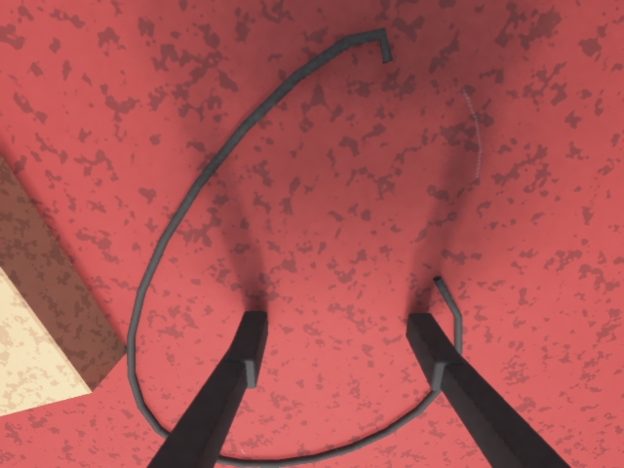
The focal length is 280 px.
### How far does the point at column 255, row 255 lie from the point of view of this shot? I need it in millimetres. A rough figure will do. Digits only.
121

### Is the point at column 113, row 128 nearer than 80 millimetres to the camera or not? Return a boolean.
False

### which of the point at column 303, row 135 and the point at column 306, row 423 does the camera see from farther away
point at column 306, row 423

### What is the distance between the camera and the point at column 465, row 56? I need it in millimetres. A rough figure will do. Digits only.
97

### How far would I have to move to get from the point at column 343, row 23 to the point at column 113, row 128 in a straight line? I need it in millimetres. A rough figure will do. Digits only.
90

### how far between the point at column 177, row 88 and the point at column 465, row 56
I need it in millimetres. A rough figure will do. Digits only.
101

